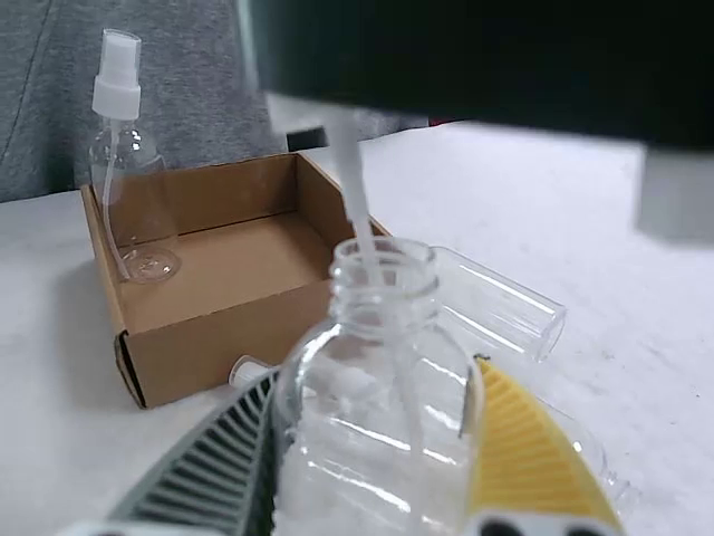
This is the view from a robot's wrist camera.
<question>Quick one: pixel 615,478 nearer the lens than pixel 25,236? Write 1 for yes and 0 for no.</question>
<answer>1</answer>
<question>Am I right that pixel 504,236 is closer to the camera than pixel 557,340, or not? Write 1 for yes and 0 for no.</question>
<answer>0</answer>
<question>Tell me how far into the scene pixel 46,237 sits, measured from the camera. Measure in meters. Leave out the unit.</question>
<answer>0.431</answer>
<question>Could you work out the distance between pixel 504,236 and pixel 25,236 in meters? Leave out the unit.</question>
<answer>0.420</answer>
